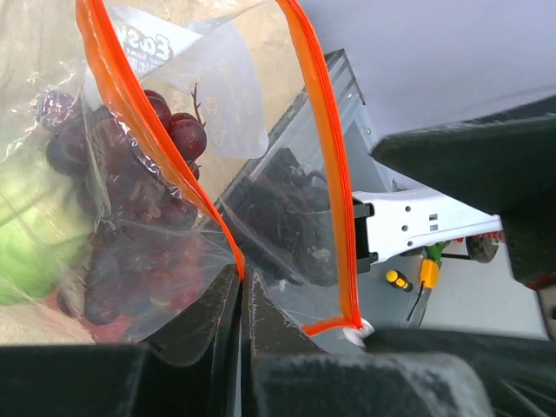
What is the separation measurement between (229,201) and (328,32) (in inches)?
12.40

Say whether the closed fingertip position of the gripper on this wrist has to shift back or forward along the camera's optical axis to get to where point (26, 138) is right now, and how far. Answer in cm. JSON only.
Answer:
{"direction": "forward", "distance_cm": 9.9}

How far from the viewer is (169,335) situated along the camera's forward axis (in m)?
0.079

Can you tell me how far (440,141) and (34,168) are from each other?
9.84 inches

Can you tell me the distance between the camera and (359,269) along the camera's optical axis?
0.348 metres

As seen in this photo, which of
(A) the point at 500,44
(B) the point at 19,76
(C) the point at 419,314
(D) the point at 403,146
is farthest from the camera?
(C) the point at 419,314

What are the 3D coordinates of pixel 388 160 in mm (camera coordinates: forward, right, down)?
(169, 49, -21)

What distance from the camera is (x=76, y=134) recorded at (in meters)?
0.245

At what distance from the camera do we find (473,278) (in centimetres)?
195.2

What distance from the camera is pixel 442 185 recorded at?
175 mm

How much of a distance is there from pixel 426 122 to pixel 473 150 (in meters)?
0.473

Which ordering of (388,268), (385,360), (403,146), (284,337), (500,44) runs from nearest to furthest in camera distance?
(385,360)
(284,337)
(403,146)
(500,44)
(388,268)

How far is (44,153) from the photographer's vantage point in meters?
0.248

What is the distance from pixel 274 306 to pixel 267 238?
30.8 cm

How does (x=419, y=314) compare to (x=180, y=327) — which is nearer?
(x=180, y=327)

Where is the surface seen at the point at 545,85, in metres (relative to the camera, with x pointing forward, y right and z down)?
(0.469, 0.327, -0.150)

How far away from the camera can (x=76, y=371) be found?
0.031 meters

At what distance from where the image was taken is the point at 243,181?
1.436 ft

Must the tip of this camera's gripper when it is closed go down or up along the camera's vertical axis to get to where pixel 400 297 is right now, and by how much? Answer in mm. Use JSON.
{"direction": "down", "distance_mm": 152}

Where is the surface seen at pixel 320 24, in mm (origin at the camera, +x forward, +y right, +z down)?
(552, 61, -270)

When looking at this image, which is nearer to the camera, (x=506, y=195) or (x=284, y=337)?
(x=284, y=337)

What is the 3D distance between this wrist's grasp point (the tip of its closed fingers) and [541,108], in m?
0.138

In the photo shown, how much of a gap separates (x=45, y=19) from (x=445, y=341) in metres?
0.334

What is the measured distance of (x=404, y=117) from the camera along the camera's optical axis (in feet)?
1.994

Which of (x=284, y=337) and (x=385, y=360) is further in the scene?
(x=284, y=337)

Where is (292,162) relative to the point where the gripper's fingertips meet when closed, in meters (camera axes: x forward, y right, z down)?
(0.345, 0.032, -0.086)

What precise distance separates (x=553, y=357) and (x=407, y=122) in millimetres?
559
